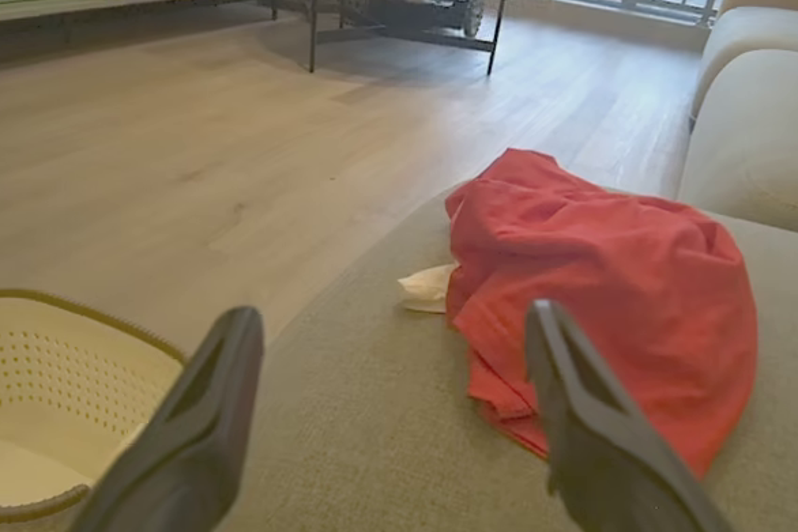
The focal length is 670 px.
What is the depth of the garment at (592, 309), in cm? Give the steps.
Actual span: about 15.0 cm
Endpoints: (447, 293), (757, 328)
Apparent span = sqrt((757 - 447)^2 + (328 - 293)^2) = 312 px
Distance = focal length * actual span / apparent span = 670 * 15.0 / 312 = 32.2 cm
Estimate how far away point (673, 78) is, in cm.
288.8
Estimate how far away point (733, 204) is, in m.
0.760
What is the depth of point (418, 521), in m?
0.260
